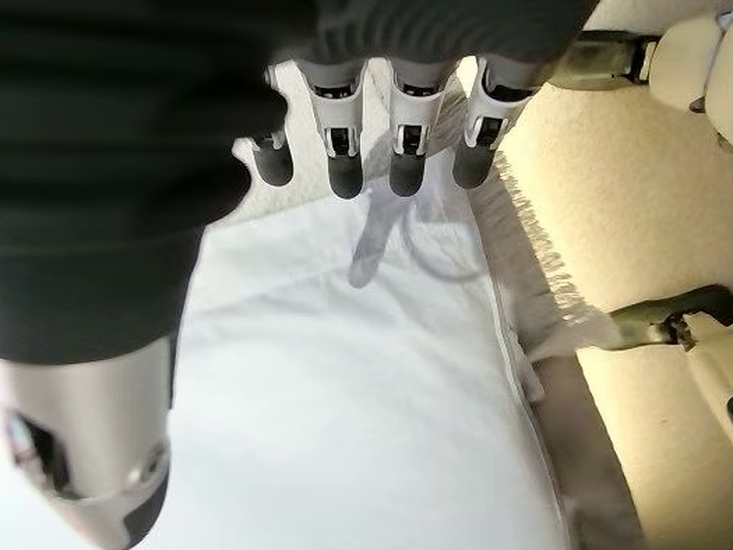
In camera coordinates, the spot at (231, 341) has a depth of 29.7 cm.
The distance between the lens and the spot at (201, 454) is 31.1 cm.
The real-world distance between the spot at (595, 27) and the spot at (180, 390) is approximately 58.3 cm.
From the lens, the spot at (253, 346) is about 29.5 cm away.
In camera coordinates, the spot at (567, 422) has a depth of 31.9 cm.
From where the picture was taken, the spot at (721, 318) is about 58.0 cm away.
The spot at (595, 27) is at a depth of 51.3 cm.
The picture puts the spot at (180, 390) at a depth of 30.6 cm.
